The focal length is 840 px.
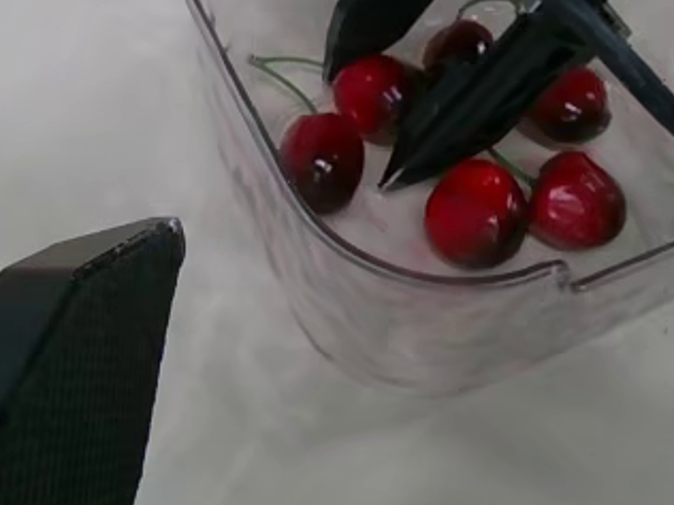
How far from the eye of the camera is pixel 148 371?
0.093 meters

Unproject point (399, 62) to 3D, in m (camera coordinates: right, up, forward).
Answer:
(0.022, 0.064, 0.279)

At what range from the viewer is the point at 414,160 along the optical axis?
25.6cm

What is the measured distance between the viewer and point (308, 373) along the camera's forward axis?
241 millimetres

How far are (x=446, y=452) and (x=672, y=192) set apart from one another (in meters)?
0.122

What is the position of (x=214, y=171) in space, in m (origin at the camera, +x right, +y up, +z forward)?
(-0.038, 0.026, 0.271)

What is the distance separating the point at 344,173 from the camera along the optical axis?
0.262m

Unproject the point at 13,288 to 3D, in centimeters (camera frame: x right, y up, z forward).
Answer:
(-2.8, -0.3, 7.6)

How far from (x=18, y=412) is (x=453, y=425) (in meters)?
0.183

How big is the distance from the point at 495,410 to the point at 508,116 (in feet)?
0.274

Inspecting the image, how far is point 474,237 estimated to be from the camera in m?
0.249

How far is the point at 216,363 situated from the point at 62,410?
172 mm

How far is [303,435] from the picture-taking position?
23.2 cm

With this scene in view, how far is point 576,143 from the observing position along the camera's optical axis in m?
0.283

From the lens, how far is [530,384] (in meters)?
0.241

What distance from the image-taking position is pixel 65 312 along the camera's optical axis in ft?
0.237

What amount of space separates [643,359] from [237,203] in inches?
5.17

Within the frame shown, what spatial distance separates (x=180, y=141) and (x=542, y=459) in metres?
0.149
